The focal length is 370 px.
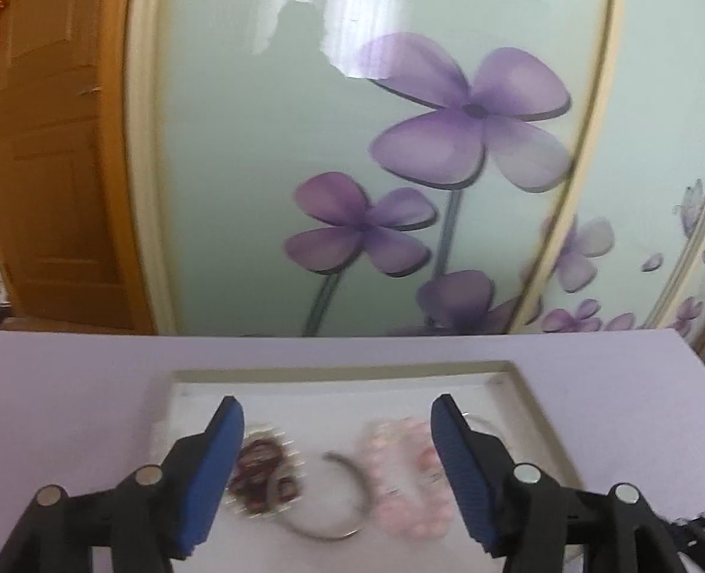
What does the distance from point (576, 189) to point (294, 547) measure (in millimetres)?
802

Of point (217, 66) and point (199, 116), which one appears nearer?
point (217, 66)

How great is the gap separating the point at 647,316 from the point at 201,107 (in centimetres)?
156.2

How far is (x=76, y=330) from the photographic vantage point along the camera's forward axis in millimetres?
1209

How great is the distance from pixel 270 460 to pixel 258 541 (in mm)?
57

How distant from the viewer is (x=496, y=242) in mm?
726

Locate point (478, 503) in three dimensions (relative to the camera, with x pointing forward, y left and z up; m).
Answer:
(0.070, -0.030, -0.049)

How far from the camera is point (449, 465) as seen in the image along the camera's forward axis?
9.2cm

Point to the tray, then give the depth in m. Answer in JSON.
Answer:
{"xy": [515, 380], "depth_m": 0.306}

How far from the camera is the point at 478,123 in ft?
1.879

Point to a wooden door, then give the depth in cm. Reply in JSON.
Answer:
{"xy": [48, 162], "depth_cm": 86.6}

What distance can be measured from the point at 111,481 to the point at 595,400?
45.0 centimetres

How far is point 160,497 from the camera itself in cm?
6.0

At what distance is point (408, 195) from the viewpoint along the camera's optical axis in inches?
24.93

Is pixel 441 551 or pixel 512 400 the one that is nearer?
pixel 441 551

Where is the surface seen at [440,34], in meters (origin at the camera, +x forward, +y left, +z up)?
(0.474, -0.142, 0.405)

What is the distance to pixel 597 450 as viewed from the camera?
0.264m

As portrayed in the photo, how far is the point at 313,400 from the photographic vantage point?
27.0 cm

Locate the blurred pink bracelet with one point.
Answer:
(406, 479)

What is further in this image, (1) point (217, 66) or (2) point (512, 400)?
(1) point (217, 66)
